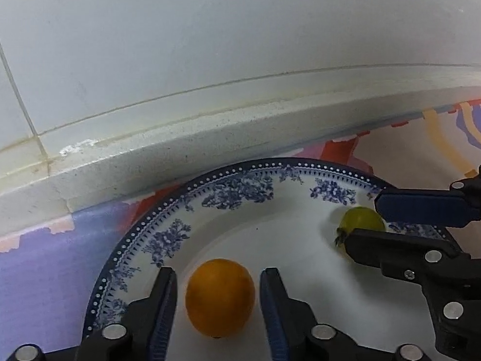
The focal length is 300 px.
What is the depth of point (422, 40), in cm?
18.9
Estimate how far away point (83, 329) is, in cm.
12.3
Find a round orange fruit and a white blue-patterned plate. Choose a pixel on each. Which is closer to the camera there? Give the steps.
Round orange fruit: at (220, 297), depth ≈ 10.4 cm
White blue-patterned plate: at (144, 230), depth ≈ 16.0 cm
Compare the depths: 10.4 < 16.0
Closer to the camera: round orange fruit
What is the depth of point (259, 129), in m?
0.18
